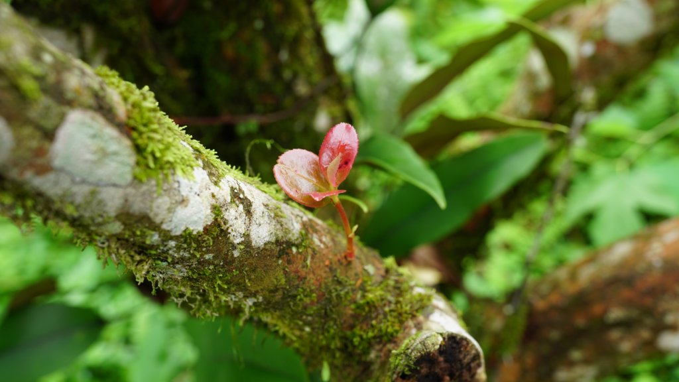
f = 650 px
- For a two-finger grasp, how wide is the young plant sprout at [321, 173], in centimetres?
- 2.8 cm.
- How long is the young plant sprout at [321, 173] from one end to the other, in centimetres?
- 4.9 cm.
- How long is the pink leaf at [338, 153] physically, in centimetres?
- 2.4 cm.
